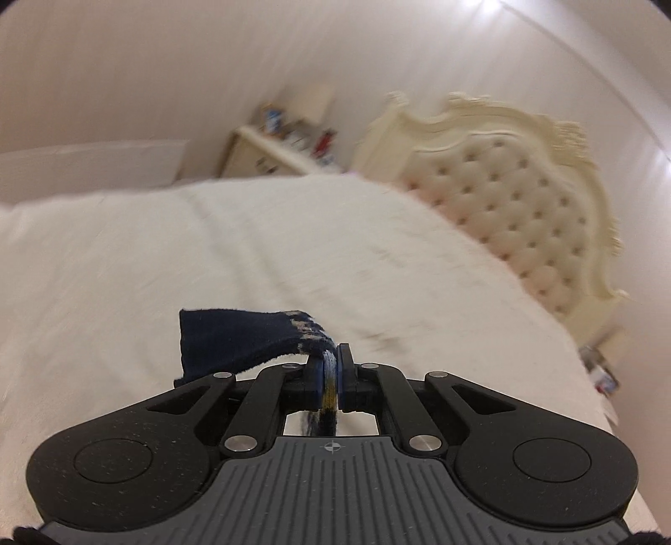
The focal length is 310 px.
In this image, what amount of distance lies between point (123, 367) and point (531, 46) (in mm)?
2090

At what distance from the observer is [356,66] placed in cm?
146.5

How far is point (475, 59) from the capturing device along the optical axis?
1.266 metres

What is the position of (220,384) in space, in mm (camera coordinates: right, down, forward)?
(-33, 31, 86)

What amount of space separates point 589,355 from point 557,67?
1.684 meters

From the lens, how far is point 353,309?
0.560 metres

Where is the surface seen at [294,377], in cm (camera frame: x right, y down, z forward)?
(-1.3, 3.2, 10.1)

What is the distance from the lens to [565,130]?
43.38 inches

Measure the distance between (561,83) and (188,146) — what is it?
6.590ft

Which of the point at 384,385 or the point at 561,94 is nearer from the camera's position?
the point at 384,385

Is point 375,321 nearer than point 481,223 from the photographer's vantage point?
Yes

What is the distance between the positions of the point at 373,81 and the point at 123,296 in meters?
1.682

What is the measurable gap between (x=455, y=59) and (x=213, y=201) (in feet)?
5.136

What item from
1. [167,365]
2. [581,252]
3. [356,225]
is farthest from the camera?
[581,252]

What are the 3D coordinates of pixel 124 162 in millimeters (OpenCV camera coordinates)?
(-919, -520, 1087)

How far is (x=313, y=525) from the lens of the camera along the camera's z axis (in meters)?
0.040

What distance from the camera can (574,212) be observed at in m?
1.233

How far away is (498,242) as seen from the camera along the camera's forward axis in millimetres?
1460

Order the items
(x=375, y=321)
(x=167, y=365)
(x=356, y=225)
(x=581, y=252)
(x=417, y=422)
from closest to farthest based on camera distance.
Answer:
(x=417, y=422), (x=167, y=365), (x=375, y=321), (x=356, y=225), (x=581, y=252)

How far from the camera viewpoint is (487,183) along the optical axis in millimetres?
1388

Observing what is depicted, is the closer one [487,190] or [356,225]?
[356,225]

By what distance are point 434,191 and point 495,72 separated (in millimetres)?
805

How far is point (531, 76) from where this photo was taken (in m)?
1.179
